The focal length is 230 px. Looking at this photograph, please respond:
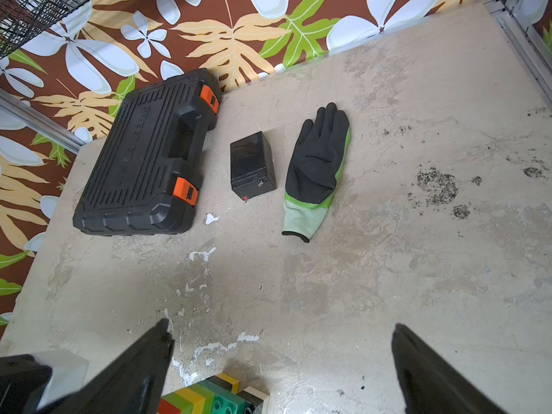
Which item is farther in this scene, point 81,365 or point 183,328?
point 183,328

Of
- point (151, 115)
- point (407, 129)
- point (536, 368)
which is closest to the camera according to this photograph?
point (536, 368)

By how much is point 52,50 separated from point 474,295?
0.916 metres

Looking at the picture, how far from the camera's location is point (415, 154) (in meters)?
0.363

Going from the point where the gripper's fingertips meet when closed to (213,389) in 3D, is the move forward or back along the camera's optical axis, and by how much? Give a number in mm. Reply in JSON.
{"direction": "forward", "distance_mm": 189}

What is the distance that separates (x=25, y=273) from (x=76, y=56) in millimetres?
558

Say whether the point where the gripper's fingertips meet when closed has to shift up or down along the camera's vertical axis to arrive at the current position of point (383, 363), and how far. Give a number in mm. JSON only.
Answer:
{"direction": "down", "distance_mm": 126}

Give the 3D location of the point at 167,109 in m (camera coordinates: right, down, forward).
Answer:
(-0.244, -0.205, 0.522)

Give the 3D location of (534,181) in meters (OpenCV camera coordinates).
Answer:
(0.329, -0.030, 0.295)

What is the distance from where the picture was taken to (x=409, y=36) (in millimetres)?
454

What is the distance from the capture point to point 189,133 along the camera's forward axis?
514mm

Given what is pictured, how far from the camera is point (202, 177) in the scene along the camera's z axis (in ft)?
1.673

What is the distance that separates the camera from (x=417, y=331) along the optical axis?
28.2 cm

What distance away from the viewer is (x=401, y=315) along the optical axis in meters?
0.294

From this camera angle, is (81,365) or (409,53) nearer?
(81,365)

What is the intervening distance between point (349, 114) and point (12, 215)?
0.903m

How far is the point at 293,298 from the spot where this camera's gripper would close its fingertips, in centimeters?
26.5

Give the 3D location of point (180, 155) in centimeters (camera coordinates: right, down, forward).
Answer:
(-20.0, -10.0, 48.7)

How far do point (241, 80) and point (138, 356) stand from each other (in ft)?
2.100

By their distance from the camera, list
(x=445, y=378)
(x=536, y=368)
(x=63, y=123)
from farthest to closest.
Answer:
1. (x=63, y=123)
2. (x=536, y=368)
3. (x=445, y=378)

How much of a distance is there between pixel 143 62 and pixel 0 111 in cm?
45.2

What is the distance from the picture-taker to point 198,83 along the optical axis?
52.0 centimetres

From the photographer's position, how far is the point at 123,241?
0.527 m

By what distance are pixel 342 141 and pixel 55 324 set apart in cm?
69.2

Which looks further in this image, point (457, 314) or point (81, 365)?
point (457, 314)

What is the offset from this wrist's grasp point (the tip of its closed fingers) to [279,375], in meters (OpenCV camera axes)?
(0.005, 0.164, 0.222)

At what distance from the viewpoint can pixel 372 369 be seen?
285 mm
